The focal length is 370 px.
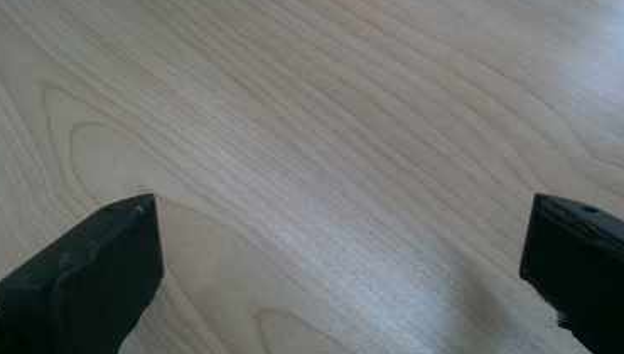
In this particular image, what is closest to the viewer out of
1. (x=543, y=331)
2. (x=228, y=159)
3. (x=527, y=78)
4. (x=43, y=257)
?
(x=43, y=257)

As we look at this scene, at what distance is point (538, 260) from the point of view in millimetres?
81

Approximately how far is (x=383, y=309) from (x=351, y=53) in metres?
0.106

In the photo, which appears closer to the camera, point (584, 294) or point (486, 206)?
point (584, 294)

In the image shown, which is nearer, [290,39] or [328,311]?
[328,311]

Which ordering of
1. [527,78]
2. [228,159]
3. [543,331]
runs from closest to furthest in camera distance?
[543,331] < [228,159] < [527,78]

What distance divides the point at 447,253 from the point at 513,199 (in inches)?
1.26

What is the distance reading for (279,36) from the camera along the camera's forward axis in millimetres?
164

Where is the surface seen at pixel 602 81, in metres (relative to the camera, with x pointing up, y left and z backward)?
(0.039, -0.119, -0.151)

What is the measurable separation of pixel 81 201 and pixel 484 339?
134mm

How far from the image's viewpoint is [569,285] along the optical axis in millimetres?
74

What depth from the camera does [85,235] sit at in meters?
0.069

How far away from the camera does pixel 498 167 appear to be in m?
0.130

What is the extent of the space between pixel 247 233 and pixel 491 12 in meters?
0.152

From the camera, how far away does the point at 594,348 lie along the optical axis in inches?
2.74

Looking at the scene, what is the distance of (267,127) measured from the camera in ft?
0.454

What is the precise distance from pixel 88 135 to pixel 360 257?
10.9 cm

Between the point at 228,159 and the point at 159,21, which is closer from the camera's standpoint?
the point at 228,159

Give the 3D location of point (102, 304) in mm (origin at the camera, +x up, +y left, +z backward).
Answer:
(-23, 38, -65)

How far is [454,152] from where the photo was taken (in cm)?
13.3

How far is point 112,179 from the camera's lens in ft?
0.416

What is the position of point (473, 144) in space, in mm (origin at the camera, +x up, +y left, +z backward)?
(12, -59, -135)

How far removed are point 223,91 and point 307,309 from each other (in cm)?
9.0
